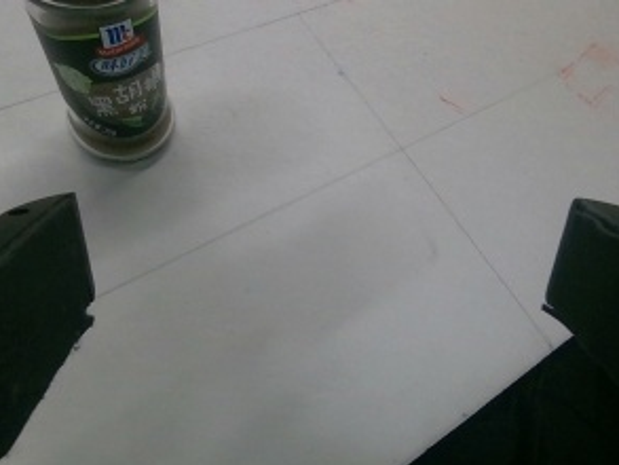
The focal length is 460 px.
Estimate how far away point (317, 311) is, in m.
0.176
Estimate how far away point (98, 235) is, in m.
0.174
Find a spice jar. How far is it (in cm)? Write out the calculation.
Position in the image: (106, 85)
Opposite edges: (58, 83), (163, 68)
Size in the image = sqrt((163 - 58)^2 + (83 - 68)^2) = 106 px
Real size ≈ 3.4 cm
Distance = focal length * real size / size in the image = 460 * 3.4 / 106 = 14.8 cm
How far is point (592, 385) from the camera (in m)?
0.181
